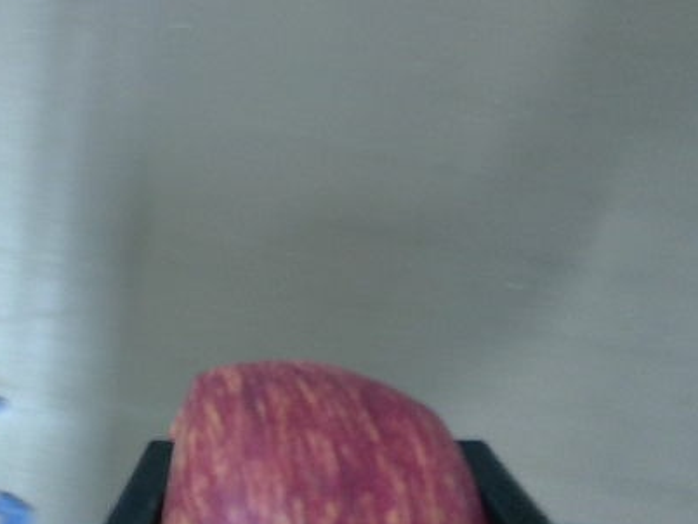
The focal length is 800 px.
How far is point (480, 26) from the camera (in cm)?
19.5
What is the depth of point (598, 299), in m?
0.208
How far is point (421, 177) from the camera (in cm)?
20.4
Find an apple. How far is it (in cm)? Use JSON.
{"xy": [322, 517], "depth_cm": 10.2}
